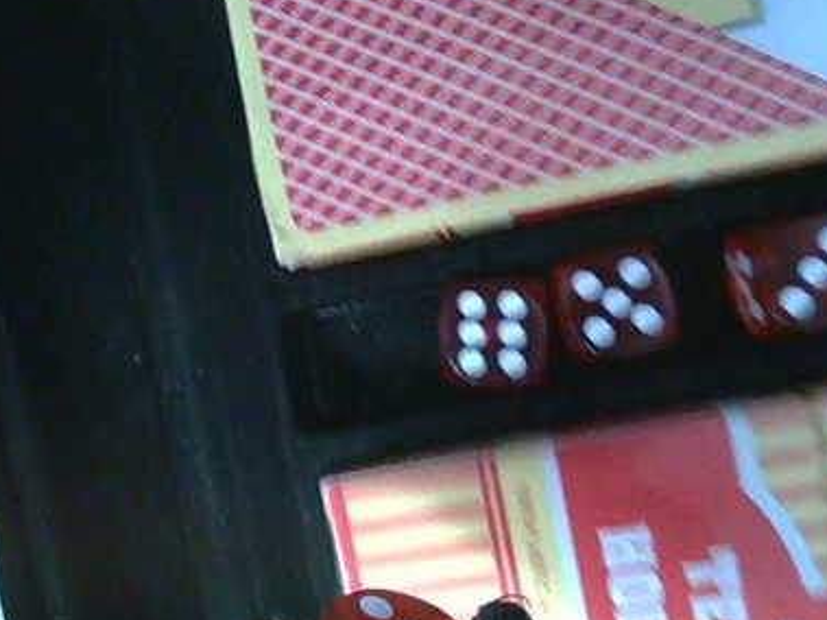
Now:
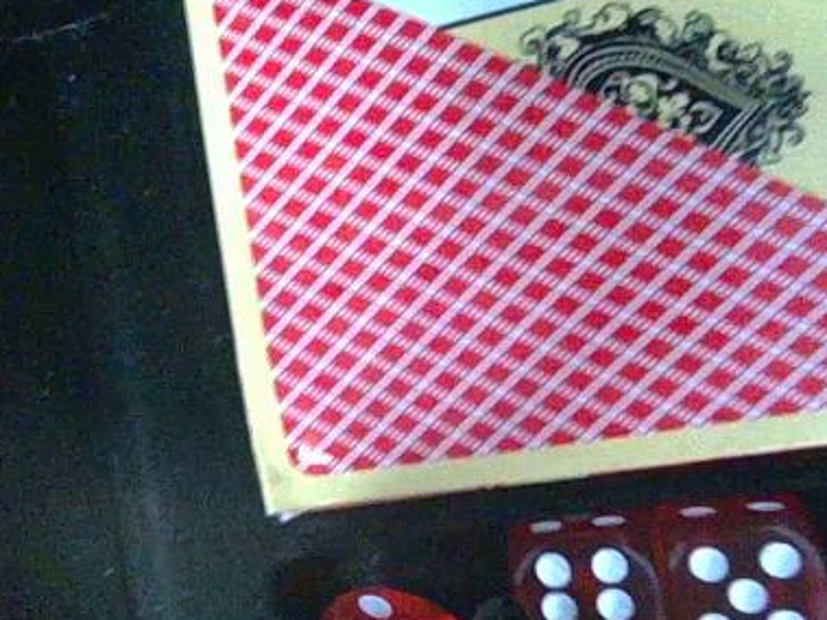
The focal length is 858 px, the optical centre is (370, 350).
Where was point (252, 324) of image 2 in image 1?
[262, 118]
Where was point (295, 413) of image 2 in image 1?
[296, 185]
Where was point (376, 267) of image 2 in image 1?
[356, 72]
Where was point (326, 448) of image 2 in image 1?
[321, 210]
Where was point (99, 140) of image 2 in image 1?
[120, 12]
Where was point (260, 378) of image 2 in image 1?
[270, 159]
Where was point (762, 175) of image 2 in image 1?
out of view
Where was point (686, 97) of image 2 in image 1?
out of view
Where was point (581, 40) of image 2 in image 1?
out of view
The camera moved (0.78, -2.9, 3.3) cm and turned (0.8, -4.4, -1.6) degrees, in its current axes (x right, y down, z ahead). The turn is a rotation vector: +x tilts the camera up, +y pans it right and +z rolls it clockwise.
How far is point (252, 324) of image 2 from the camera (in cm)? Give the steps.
Match in image 1: (262, 118)
Lens distortion: small
Without the rotation = (262, 118) rotated by (-0.8, 4.4, 1.6) degrees = (335, 130)
Parallax in y = 130 − 324 = -194 px
Pixels from centre = 130 − 350 = -220 px
Depth = (focal length × move down − pixels from centre × move ahead) / parallax = (858 × (-2.9) − (-220) × 3.3) / (-194) = (-2488.2 − (-726)) / (-194) = -1762.2 / (-194) = 9.1 cm
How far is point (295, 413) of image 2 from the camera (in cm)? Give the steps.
Match in image 1: (296, 185)
Lens distortion: small
Without the rotation = (296, 185) rotated by (-0.8, 4.4, 1.6) degrees = (367, 197)
Parallax in y = 197 − 413 = -216 px
Pixels from centre = 197 − 350 = -153 px
Depth = (focal length × move down − pixels from centre × move ahead) / parallax = (858 × (-2.9) − (-153) × 3.3) / (-216) = (-2488.2 − (-504.9)) / (-216) = -1983.3 / (-216) = 9.2 cm
